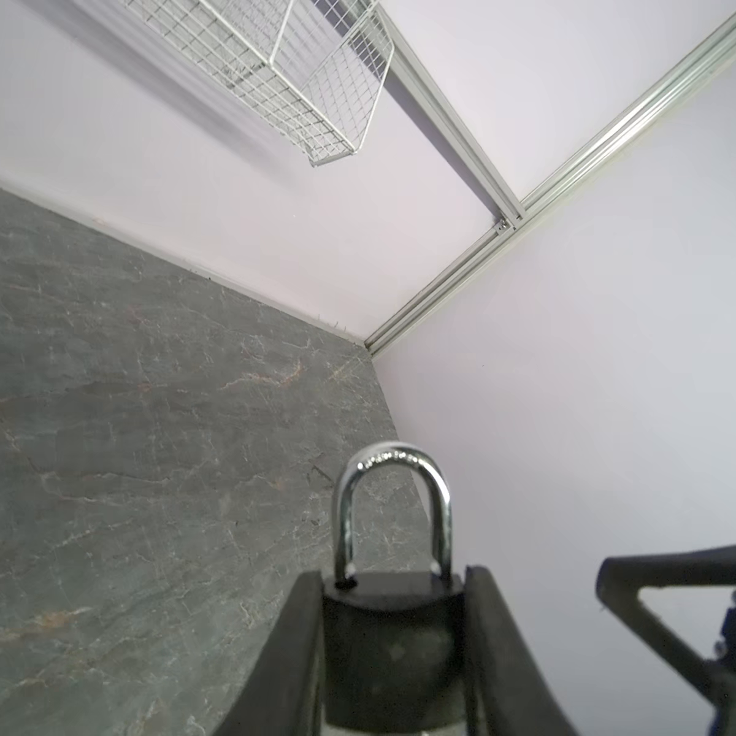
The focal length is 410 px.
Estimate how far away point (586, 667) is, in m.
0.574
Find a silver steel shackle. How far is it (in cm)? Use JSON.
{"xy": [387, 453], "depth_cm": 9.1}
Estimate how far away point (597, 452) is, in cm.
63.3
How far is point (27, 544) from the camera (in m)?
0.301
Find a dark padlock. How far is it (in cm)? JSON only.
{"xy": [392, 614], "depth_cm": 8.0}
